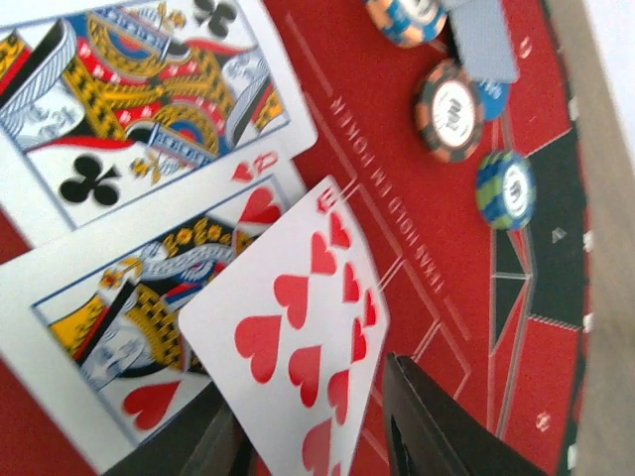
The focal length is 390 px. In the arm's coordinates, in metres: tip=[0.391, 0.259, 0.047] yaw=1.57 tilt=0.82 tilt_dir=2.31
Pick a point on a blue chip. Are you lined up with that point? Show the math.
Blue chip: pixel (494, 93)
Going straight down, the gripper lands at: (267, 357)
Gap right in the picture ≈ 0.127 m
Gap up in the picture ≈ 0.115 m
Picture right, in the arm's axes = (cos(yaw), sin(yaw)) = (cos(1.57), sin(1.57)) = (0.001, 1.000)
Picture up, in the arm's axes = (-sin(yaw), cos(yaw)) = (-1.000, 0.001)
Move = gap right × picture right + gap up × picture up = 0.127 × (0.001, 1.000) + 0.115 × (-1.000, 0.001) = (-0.115, 0.127) m
Target = tip + move = (0.391, 0.259) + (-0.115, 0.127) = (0.276, 0.386) m
Length of the move = √((-0.115)² + 0.127²) = 0.171 m
Lined up (within 0.02 m)? 0.171 ≥ 0.02, so no
